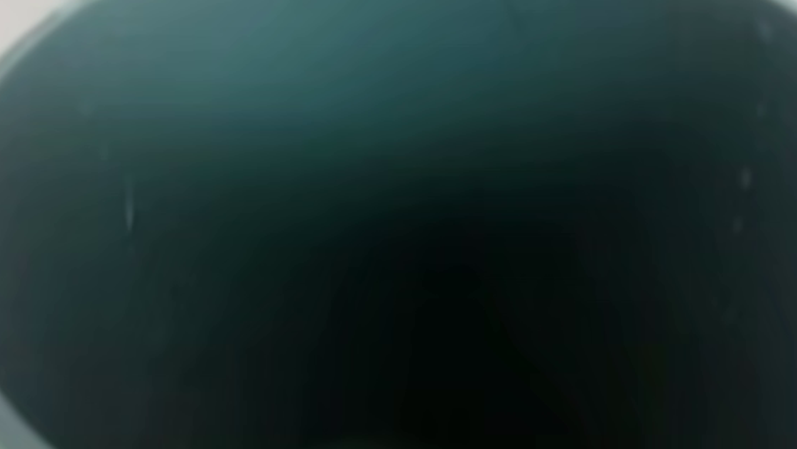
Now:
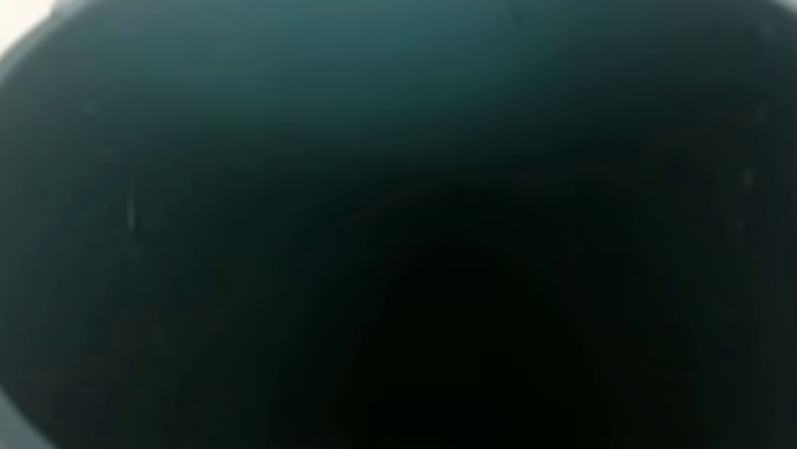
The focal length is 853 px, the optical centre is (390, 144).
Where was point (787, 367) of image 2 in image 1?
on the gripper
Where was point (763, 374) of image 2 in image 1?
on the gripper
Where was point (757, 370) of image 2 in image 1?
on the gripper
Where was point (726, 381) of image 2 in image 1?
on the gripper
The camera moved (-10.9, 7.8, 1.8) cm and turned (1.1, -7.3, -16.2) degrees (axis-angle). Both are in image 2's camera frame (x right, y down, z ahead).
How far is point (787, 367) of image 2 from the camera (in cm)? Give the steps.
In image 1: it moves with the camera, so can't triangulate
Depth by eye ≈ 10.1 cm
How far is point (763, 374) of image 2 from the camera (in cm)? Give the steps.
In image 1: it moves with the camera, so can't triangulate
Depth by eye ≈ 10.6 cm
